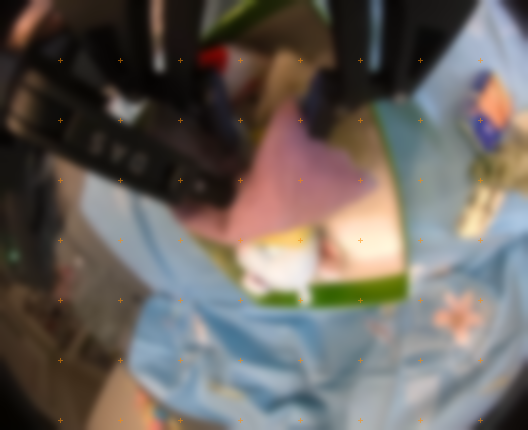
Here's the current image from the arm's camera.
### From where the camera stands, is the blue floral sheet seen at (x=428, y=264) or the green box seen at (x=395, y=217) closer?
the green box

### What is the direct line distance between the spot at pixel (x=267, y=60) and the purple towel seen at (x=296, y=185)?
~9.2 cm

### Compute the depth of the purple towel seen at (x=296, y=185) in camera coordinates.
~9.1 cm

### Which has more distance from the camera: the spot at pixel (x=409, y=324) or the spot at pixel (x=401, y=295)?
the spot at pixel (x=409, y=324)

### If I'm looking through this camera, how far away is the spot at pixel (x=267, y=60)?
~11.3 cm

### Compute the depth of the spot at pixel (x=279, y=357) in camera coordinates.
~31.6 cm

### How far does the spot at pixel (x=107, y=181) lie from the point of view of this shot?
~29.1 cm

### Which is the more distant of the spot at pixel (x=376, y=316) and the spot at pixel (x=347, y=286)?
the spot at pixel (x=376, y=316)

